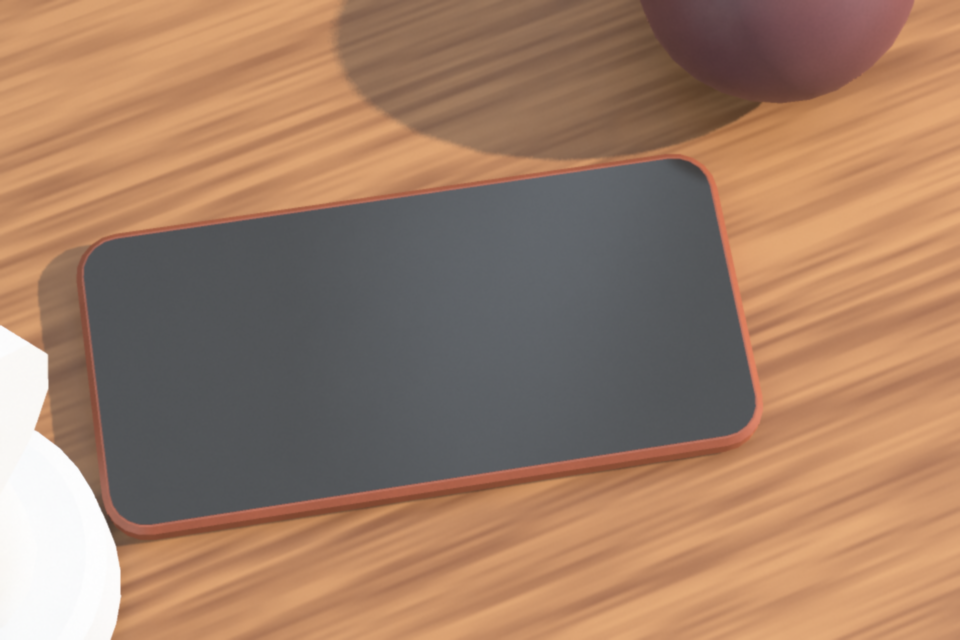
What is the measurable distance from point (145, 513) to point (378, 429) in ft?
0.192

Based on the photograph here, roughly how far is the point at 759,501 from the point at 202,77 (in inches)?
6.98

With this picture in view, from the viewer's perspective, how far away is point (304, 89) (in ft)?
2.034

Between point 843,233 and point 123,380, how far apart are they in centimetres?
18.2

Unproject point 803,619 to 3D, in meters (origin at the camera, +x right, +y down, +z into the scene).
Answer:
(0.077, 0.071, 0.576)

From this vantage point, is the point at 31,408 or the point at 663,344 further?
the point at 663,344

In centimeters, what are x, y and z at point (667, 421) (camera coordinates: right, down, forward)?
(4.5, 2.4, 58.3)

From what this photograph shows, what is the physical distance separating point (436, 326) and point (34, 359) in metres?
0.176

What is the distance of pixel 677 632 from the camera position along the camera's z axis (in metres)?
0.574

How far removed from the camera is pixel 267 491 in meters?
0.575

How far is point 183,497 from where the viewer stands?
0.574 m

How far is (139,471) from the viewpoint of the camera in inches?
22.68

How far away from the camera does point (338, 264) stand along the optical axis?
59.5cm

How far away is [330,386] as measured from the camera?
1.917 feet

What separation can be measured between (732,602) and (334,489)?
9.8 centimetres

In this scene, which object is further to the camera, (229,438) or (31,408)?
(229,438)

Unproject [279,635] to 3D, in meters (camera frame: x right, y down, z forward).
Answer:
(-0.047, 0.074, 0.572)

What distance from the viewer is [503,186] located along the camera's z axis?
603mm

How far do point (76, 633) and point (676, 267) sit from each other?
0.560 ft

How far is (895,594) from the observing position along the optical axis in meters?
0.579

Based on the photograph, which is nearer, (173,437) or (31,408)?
(31,408)
